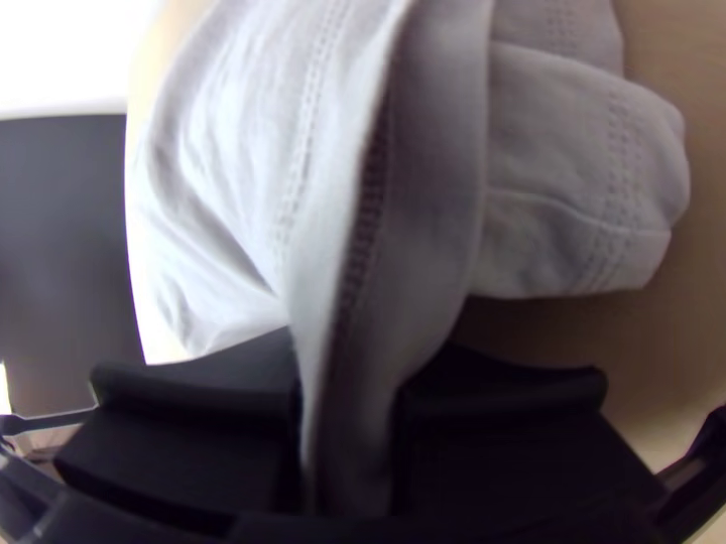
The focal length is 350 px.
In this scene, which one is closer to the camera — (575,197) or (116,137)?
(575,197)

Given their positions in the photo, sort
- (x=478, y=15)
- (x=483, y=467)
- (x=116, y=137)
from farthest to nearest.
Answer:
(x=116, y=137) → (x=478, y=15) → (x=483, y=467)

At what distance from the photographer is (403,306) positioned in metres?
0.071

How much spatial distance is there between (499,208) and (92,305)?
6.371ft

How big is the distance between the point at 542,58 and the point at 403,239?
0.053 meters

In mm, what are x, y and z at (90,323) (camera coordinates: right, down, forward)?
(-1387, 319, 1364)

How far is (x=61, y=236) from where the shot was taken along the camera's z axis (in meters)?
1.209

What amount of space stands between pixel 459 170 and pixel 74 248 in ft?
6.185

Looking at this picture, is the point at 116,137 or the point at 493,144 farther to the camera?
the point at 116,137

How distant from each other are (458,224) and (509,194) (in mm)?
14

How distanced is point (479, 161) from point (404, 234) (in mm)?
22

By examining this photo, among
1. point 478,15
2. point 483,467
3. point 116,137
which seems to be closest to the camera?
point 483,467

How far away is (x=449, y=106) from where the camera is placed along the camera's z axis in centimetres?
6.5

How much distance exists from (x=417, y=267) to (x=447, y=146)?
2.6cm

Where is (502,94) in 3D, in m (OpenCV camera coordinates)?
(0.032, -0.038, 0.065)

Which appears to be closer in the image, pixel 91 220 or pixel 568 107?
pixel 568 107

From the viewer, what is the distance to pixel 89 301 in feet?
4.488

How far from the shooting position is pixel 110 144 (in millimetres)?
1258

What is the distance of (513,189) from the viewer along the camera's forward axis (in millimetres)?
69

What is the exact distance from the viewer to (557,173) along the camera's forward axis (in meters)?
0.063

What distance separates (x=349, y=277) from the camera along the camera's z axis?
0.230ft

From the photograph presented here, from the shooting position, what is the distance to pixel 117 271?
4.805ft

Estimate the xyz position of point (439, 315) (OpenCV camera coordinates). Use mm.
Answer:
(16, 10, 72)
